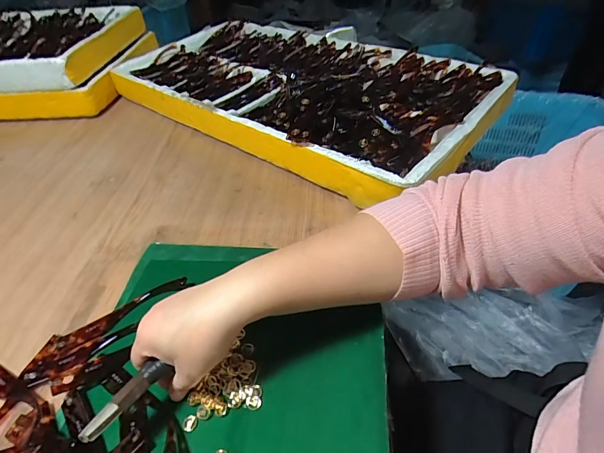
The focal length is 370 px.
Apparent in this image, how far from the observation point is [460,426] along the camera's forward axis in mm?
401

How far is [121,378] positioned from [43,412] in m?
0.067

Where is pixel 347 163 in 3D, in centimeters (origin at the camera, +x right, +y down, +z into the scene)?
(5.7, -7.9, 46.5)

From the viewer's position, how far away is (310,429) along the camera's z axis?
0.993 feet

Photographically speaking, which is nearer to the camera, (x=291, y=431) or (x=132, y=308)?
(x=291, y=431)

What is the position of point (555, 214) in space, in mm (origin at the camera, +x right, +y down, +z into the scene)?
(163, -8, 238)

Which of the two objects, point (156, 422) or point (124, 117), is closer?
point (156, 422)

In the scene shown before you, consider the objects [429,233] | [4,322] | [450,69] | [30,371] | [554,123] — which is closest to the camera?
[429,233]

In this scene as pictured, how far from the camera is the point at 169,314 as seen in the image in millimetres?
292

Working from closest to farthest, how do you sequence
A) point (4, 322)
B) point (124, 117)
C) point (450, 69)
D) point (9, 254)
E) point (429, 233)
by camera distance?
point (429, 233) < point (4, 322) < point (9, 254) < point (450, 69) < point (124, 117)

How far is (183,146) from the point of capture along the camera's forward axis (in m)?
0.657

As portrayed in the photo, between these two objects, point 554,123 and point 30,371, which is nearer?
point 30,371

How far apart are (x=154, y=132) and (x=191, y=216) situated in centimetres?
28.5

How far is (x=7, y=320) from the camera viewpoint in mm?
412

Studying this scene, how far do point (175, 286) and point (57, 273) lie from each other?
0.171 meters

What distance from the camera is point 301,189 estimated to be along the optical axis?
1.750 ft

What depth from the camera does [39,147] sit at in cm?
68.4

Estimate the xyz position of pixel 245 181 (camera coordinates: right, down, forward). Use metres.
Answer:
(-0.083, -0.067, 0.545)

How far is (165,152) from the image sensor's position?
24.86 inches

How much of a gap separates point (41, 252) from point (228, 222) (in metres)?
0.251

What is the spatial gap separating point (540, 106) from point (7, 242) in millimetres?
1287

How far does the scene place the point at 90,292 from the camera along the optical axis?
43.1 centimetres

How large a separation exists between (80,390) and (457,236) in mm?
358
